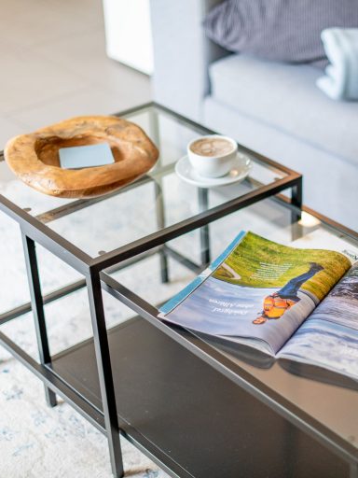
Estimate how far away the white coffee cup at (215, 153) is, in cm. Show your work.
Edges: (187, 152), (237, 152)
True span: about 10.1 cm
Span in the image = 237 - 187 = 50 px
Focal length: about 850 px
Depth = focal length * true span / span in the image = 850 * 10.1 / 50 = 171.7 cm
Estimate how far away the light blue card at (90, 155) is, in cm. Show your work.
Edges: (59, 159), (113, 153)
True span: about 10.8 cm
Span in the image = sqrt((113 - 59)^2 + (159 - 153)^2) = 54 px
Depth = focal length * true span / span in the image = 850 * 10.8 / 54 = 170.0 cm
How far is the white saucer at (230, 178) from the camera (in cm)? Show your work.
Edges: (174, 170), (252, 167)
True span: about 15.6 cm
Span in the image = sqrt((252 - 174)^2 + (170 - 167)^2) = 78 px
Depth = focal length * true span / span in the image = 850 * 15.6 / 78 = 170.0 cm
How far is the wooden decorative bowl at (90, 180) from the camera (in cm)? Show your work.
Edges: (19, 179), (148, 135)
True span: about 27.0 cm
Span in the image = sqrt((148 - 19)^2 + (179 - 135)^2) = 136 px
Depth = focal length * true span / span in the image = 850 * 27.0 / 136 = 168.8 cm
